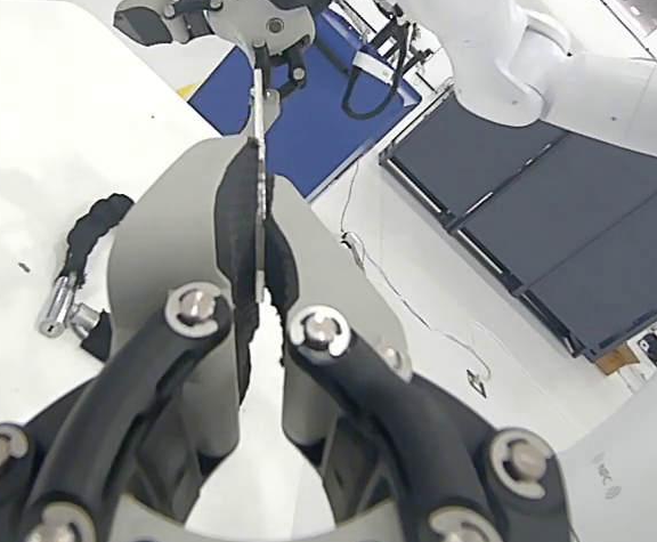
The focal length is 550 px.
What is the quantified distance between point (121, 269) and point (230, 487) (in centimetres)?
38.0

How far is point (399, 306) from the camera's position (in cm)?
284.1

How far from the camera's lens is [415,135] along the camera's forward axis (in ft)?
15.03

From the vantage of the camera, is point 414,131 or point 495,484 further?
point 414,131

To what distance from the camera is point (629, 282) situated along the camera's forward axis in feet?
14.84

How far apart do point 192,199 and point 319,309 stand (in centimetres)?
3.3

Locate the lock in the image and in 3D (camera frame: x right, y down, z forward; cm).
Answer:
(84, 244), at (-20.4, -2.0, 44.0)

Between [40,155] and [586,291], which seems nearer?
[40,155]

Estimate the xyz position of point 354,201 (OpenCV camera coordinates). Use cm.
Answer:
(16.0, -43.5, 344.9)

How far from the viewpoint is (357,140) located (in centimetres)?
134.5

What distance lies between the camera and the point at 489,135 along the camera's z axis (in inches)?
172.69

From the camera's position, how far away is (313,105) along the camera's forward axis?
130.2 centimetres

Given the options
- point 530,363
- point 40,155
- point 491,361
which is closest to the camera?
point 40,155

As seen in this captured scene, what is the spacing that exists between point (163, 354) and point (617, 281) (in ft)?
16.47

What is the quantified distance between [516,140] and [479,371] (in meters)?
2.11

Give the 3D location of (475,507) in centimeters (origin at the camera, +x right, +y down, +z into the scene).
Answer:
(1.7, 2.8, 7.2)

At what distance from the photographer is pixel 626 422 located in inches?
17.66

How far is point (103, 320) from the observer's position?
0.41 m
